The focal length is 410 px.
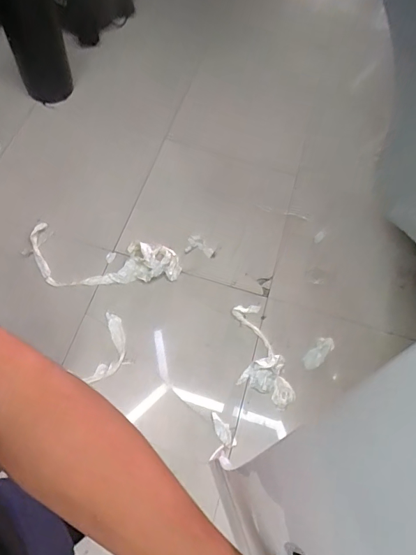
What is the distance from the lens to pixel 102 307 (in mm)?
1465

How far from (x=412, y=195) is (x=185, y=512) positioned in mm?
1261

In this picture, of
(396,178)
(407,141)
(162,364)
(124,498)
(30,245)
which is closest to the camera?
(124,498)

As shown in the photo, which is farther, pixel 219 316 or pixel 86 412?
pixel 219 316

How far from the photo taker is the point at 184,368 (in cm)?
142.1

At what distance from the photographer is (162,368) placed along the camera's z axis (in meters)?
1.426

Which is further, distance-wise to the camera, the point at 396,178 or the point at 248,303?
the point at 248,303

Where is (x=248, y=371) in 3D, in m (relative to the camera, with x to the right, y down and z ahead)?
(0.137, 0.314, 1.383)

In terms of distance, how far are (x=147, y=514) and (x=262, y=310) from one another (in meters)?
1.255

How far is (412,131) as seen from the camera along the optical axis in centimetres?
103.4

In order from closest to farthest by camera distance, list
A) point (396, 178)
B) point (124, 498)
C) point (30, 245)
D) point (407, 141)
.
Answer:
point (124, 498) → point (407, 141) → point (396, 178) → point (30, 245)

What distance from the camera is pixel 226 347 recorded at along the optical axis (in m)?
1.421

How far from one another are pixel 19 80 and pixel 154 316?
1246 mm

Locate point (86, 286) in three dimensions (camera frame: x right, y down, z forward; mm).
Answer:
(-440, 32, 1503)

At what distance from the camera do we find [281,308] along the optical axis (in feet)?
4.853

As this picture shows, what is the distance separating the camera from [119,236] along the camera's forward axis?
63.97 inches

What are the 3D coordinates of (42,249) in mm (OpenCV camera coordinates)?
(-632, -108, 1575)

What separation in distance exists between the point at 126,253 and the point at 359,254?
0.873 meters

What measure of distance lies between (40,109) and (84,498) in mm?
1992

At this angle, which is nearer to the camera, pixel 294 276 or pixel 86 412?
pixel 86 412

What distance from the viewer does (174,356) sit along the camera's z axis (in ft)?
4.700

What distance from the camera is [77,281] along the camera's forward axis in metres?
1.508

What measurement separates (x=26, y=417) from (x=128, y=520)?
9.4cm
